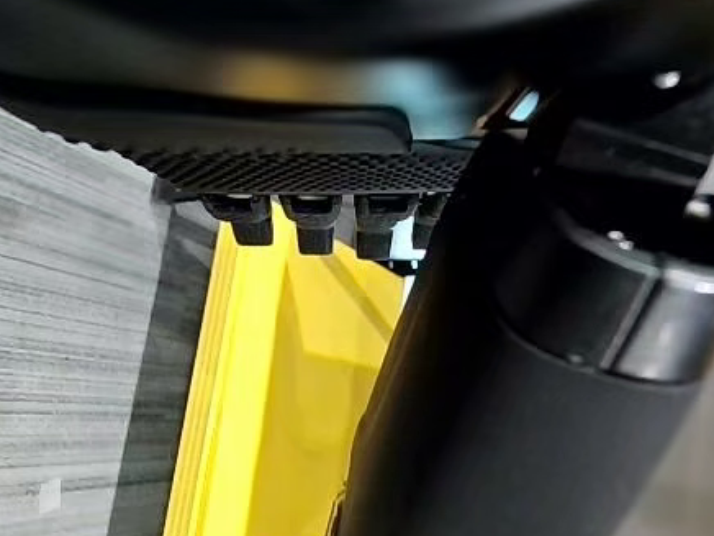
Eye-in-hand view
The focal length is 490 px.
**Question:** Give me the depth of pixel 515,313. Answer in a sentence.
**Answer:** I'd say 6.6 cm.

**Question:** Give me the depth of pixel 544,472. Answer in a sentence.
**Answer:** I'd say 7.4 cm.

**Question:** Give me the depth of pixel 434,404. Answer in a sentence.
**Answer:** I'd say 7.8 cm.

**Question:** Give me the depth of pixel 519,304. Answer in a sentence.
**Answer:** I'd say 6.5 cm.

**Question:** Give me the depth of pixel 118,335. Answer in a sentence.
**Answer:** I'd say 72.8 cm.

